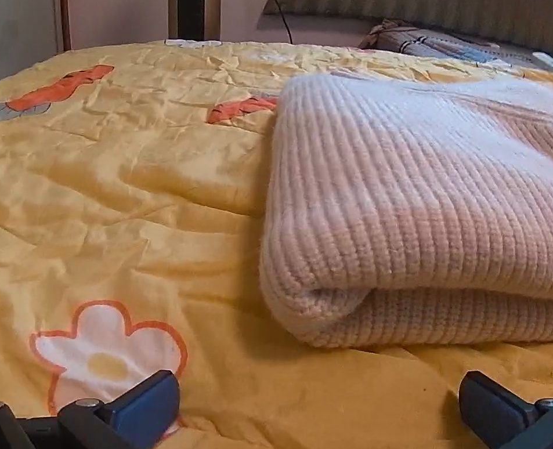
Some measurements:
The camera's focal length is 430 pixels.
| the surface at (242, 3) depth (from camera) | 137.0 centimetres |
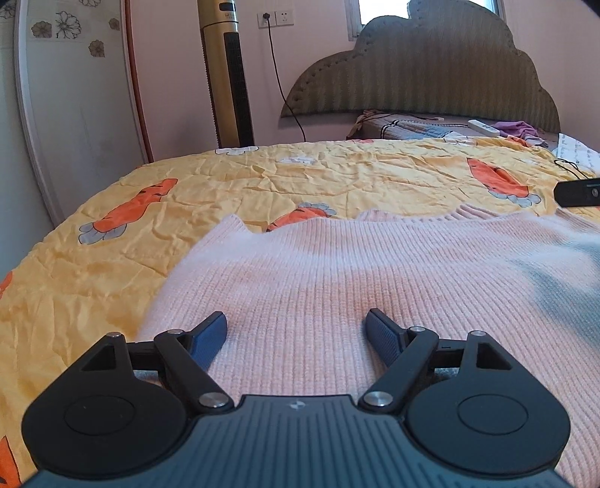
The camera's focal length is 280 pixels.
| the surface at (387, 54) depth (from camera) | 110.4 centimetres |
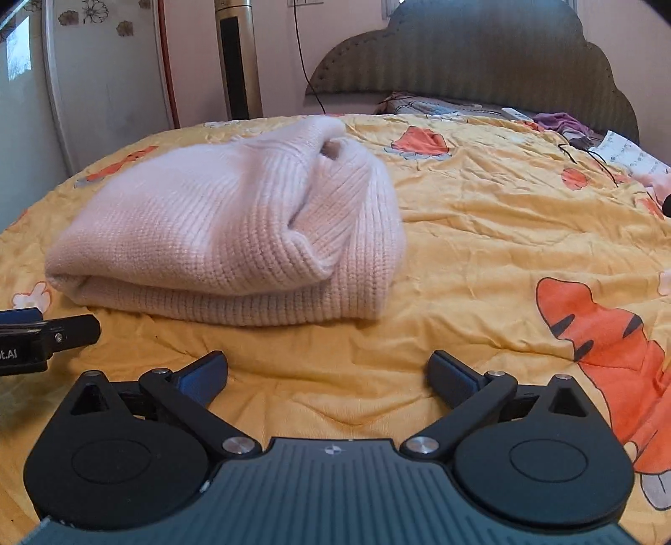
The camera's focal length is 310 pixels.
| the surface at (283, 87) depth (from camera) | 129.4 centimetres |
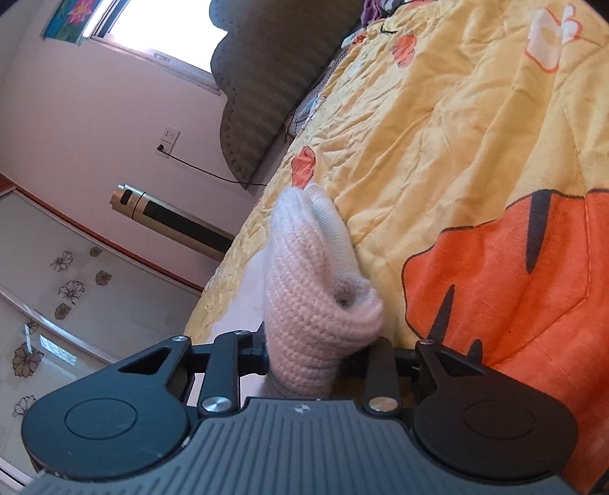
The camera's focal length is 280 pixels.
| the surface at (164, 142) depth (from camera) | 135.7 centimetres |
